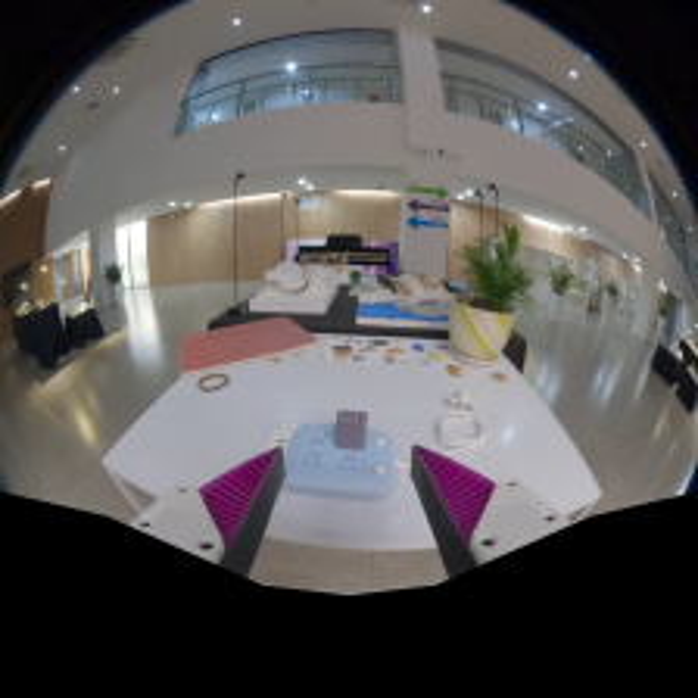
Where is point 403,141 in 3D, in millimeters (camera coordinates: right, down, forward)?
(729, -2778, 2827)

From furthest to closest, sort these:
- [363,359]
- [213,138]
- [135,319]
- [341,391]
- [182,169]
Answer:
[135,319] > [182,169] > [213,138] > [363,359] > [341,391]

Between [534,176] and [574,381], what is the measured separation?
3.097m

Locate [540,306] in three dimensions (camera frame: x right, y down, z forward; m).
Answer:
(4.313, -0.925, 4.980)

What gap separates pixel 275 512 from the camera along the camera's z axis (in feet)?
0.895

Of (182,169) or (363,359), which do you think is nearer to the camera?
(363,359)

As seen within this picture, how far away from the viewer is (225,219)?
17.325 feet

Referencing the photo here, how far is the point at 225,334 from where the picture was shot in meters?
0.763

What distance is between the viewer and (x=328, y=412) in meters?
0.466

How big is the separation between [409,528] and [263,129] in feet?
14.220

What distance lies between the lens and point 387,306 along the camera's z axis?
3.586 feet

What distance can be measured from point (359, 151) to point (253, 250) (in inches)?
140.89

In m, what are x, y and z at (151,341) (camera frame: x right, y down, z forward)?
(-2.563, -0.087, 2.831)

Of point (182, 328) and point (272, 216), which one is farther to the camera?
point (272, 216)

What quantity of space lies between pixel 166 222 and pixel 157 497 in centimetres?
751.8

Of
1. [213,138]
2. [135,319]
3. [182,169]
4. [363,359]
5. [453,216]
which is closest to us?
[363,359]

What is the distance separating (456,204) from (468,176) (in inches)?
88.44

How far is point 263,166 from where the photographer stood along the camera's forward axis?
10.227 ft

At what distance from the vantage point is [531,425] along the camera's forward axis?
16.49 inches

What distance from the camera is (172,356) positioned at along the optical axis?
2.496m

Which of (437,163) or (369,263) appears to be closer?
(437,163)

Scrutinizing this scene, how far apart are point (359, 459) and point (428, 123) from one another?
405.2 cm

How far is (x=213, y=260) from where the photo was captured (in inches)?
223.02
